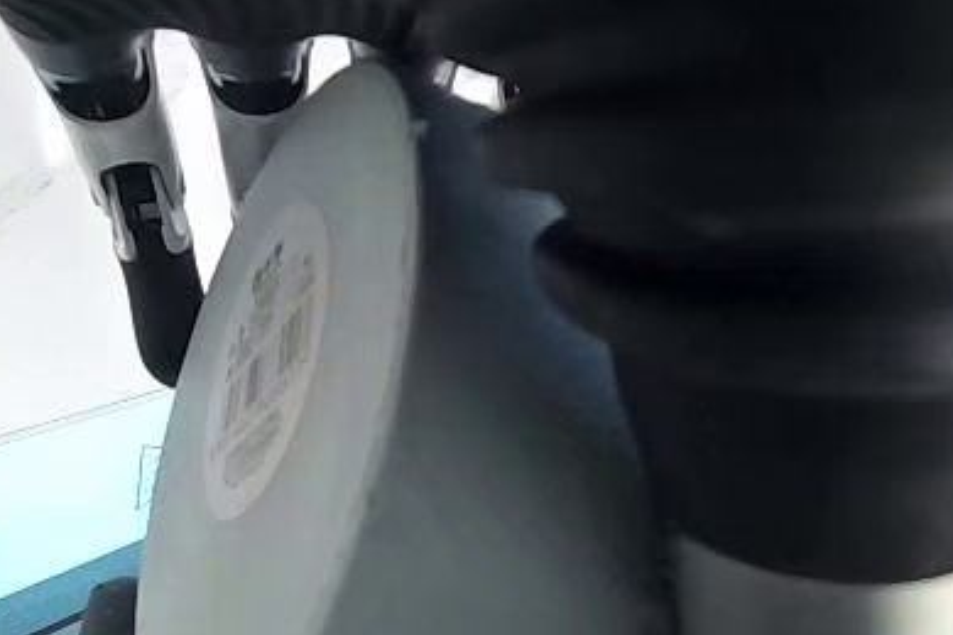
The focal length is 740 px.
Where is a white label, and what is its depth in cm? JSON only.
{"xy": [280, 307], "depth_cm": 9.8}
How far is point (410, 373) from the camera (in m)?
0.071
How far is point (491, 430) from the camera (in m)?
0.073
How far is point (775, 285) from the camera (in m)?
0.053
